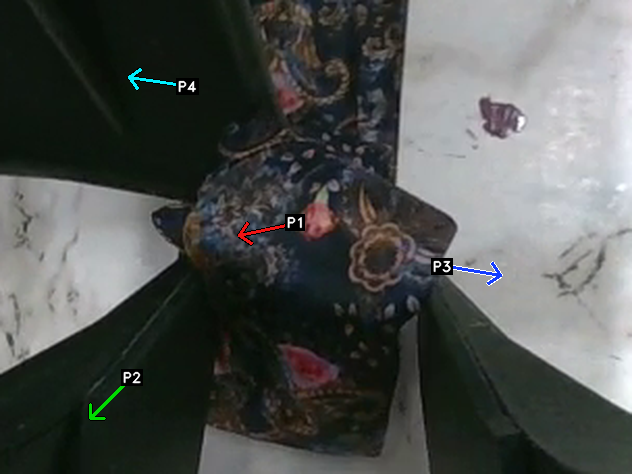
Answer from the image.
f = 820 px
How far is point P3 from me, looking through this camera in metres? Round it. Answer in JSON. {"result_m": 0.16}
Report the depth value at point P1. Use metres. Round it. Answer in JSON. {"result_m": 0.12}
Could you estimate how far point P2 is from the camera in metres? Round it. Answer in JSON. {"result_m": 0.08}
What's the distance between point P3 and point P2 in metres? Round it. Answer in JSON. {"result_m": 0.10}
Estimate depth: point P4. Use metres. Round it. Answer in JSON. {"result_m": 0.12}
